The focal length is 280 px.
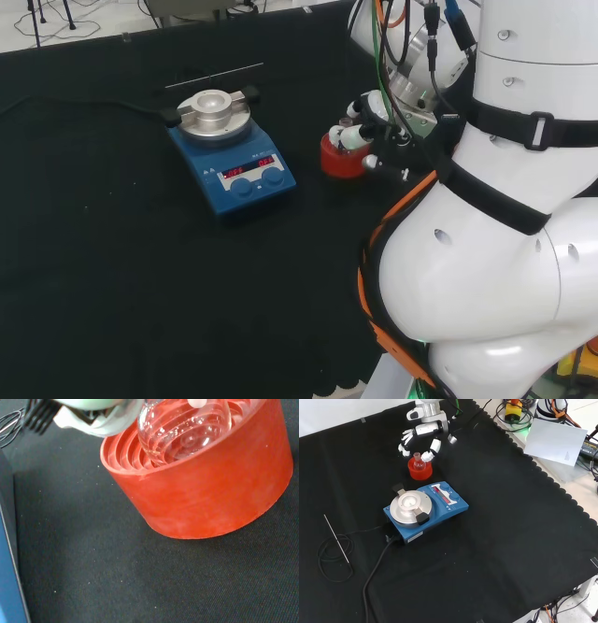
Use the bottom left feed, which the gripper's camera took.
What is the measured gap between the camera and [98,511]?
0.211m

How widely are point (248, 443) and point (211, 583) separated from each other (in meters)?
0.064

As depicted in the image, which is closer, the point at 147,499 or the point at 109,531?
the point at 147,499

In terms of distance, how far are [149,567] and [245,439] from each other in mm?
81

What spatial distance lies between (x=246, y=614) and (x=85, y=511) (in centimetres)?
14.1

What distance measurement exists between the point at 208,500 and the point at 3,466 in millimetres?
257

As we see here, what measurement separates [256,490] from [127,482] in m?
0.060

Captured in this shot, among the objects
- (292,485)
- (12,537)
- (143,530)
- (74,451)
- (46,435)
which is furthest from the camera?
(46,435)

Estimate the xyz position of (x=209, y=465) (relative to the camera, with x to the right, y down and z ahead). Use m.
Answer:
(0.024, -0.019, 0.117)

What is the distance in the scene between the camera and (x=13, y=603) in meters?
0.148

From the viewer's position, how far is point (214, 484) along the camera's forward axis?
123mm

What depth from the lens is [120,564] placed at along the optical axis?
0.166 metres

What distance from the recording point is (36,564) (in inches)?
7.95

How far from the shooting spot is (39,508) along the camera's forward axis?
254 millimetres

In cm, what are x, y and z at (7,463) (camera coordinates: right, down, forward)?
(-16.5, -5.6, 33.1)

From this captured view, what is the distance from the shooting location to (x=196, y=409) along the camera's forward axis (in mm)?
148

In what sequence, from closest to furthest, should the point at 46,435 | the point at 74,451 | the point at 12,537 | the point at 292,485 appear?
the point at 292,485
the point at 12,537
the point at 74,451
the point at 46,435

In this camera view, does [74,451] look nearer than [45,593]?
No

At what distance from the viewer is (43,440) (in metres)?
0.367

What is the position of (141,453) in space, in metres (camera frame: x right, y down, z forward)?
(-0.005, -0.035, 0.170)

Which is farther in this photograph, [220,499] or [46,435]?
[46,435]

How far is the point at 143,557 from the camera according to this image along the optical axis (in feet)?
0.531

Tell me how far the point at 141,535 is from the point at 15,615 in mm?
78
